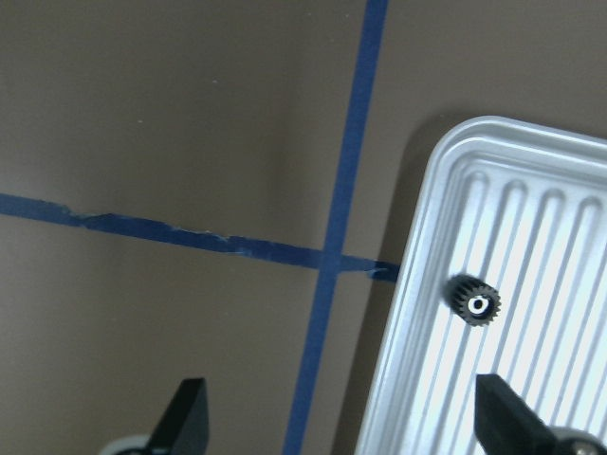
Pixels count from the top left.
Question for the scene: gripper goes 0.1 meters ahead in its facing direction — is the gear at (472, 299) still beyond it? nope
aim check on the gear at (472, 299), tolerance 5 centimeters nope
